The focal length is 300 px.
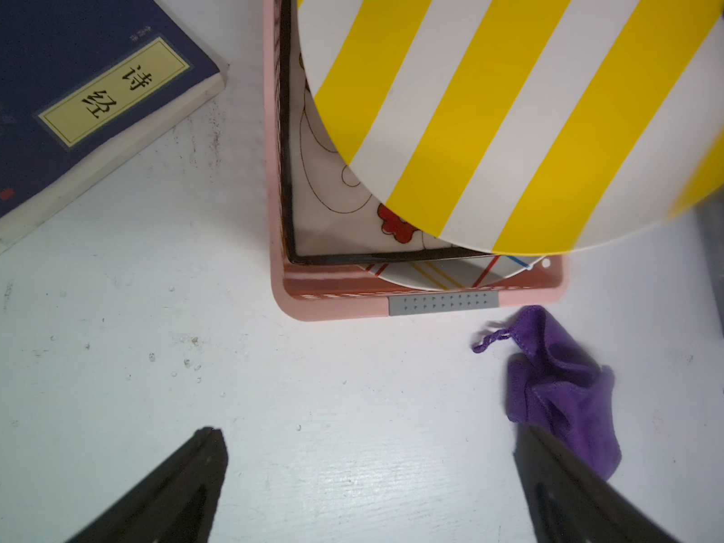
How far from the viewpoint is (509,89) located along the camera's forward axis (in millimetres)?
150

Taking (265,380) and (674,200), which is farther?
(265,380)

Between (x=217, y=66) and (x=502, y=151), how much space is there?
208mm

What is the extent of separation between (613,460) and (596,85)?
327 mm

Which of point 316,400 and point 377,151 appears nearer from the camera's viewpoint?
point 377,151

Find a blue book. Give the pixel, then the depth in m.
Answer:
(38, 118), 0.198 m

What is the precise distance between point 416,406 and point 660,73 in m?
0.254

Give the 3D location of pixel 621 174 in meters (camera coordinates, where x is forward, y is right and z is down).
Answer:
(0.143, 0.126, -0.044)

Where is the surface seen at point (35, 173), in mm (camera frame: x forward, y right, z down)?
(191, -198, -56)

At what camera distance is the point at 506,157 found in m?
0.155

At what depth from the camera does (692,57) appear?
0.134m

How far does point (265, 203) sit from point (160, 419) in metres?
0.160

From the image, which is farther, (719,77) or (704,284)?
(704,284)

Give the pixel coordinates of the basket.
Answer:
[334, 291]

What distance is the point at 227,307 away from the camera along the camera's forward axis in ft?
0.757

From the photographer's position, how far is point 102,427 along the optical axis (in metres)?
0.206

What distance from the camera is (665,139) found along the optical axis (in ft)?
0.446

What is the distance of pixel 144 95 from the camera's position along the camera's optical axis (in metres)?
0.211

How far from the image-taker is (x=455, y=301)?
0.650 feet
